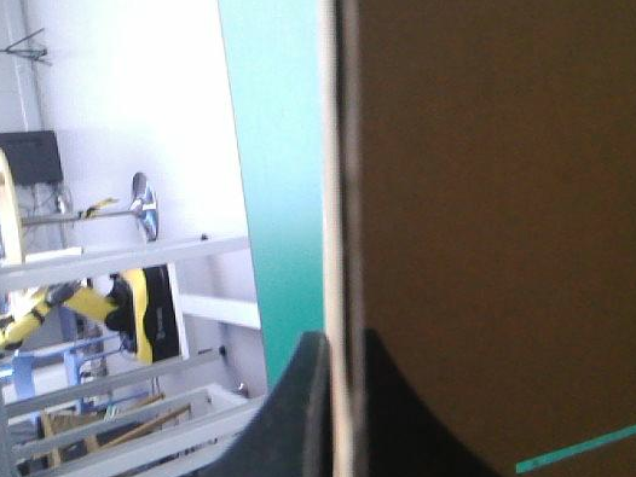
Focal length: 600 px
From the camera, how far is point x=28, y=50? Give it in m.
Approx. 3.768 metres

Is point x=373, y=476 nearer than 0.05 metres to the camera or not? Return a boolean.
False

the depth at point x=34, y=99? Give it in m.
Approx. 3.856 metres

So how far away from us is point x=306, y=461 in this picture? Give it in m.
Approx. 0.075 metres

How much larger is the depth of point x=19, y=98 than that of point x=382, y=470? Give it in m.
Approx. 3.719 metres

Where along the depth axis is point x=376, y=353, counting from the camera? Give it in m.
Approx. 0.105 metres

So how far is point x=19, y=98 from point x=382, y=470? Give it in m.
Approx. 4.257 metres

